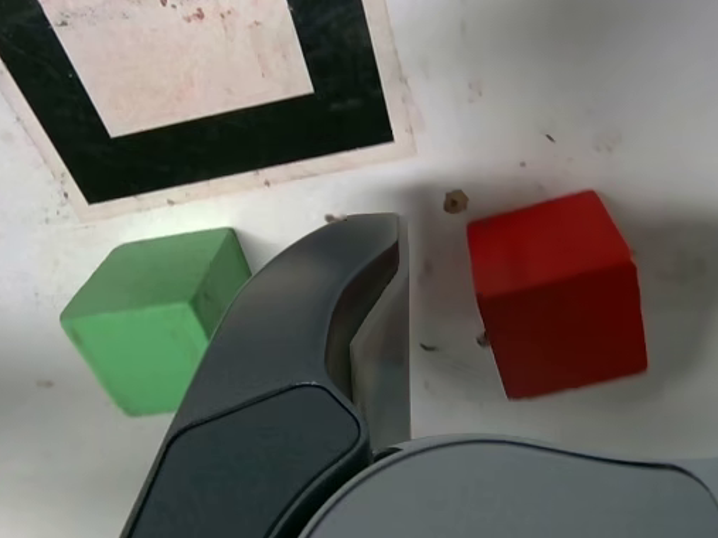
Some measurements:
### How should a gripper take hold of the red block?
By two opposite flat sides

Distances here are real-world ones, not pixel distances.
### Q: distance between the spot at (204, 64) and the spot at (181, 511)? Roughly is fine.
12 cm.

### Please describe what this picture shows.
The picture shows a dark grey gripper over a speckled white surface, with a green block on the left, a red block on the right and part of a black-bordered shape at the upper left.

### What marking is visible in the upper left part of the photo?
A thick black angular outline

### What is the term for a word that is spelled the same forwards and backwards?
Such a word is called a palindrome.

